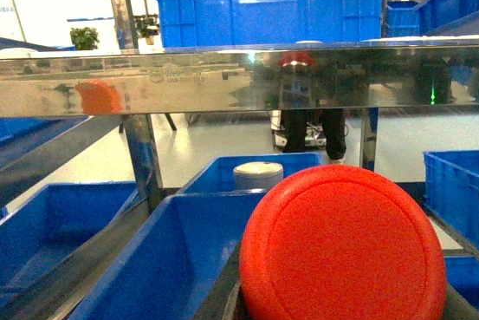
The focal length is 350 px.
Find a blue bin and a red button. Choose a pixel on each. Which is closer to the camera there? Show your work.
Blue bin: pixel (332, 5), depth ≈ 64.0 cm
Red button: pixel (343, 263), depth ≈ 6.4 cm
Depths: 6.4 < 64.0
Closer: red button
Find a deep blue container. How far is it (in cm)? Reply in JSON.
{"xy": [216, 179], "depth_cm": 101.5}
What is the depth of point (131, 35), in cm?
90.2
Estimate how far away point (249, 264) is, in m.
0.064
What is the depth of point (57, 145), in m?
0.664
